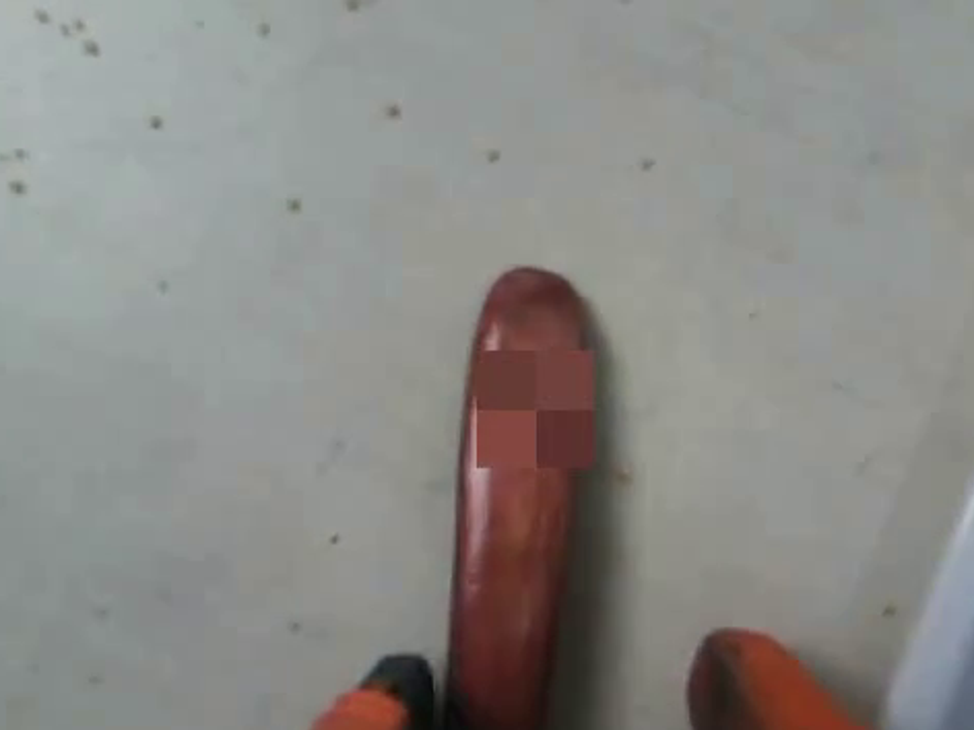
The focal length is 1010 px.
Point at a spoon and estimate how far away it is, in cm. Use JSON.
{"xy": [521, 526], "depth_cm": 11.0}
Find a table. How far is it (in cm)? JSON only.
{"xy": [157, 310], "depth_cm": 12.5}
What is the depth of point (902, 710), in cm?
12.6
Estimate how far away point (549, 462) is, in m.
0.111
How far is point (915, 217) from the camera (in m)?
0.124
